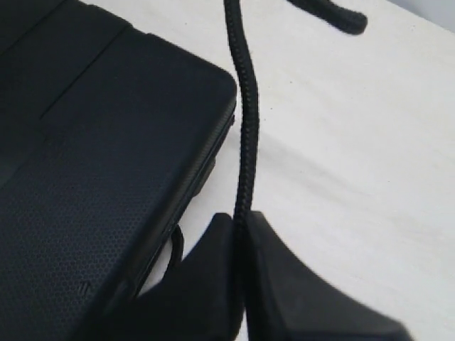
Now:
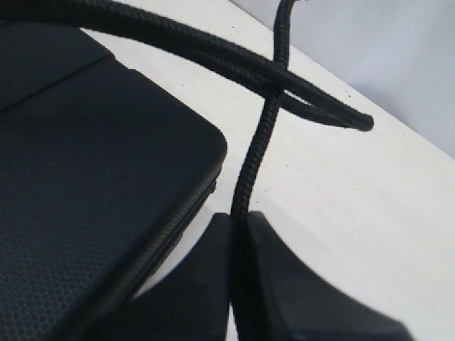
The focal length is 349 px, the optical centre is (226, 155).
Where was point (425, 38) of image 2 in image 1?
out of view
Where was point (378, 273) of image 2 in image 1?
[386, 165]
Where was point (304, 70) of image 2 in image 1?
out of view
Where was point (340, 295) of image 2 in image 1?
on the gripper
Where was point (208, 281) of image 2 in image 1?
on the gripper
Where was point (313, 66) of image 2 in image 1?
out of view
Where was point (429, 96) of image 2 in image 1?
out of view
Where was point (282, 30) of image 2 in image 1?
out of view
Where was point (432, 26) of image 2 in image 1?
out of view
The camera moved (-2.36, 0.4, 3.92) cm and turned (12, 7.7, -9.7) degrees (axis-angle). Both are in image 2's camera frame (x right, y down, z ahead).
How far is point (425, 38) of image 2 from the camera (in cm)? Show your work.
In image 1: out of view, so can't triangulate
Depth by eye ≈ 32.4 cm
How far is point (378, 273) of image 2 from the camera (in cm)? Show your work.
In image 1: (386, 165)
Lens distortion: small
Without the rotation = (386, 165) rotated by (-12, -7.7, 9.7) degrees = (327, 260)
Shift in x = 327 - 378 = -51 px
Pixels from centre = 327 - 226 = 101 px
Depth = (focal length · move right - pixels from centre · move ahead) / shift = (349 · (-2.36) - 101 · 3.92) / (-51) = (-823.64 - 395.92) / (-51) = -1219.56 / (-51) = 23.9 cm
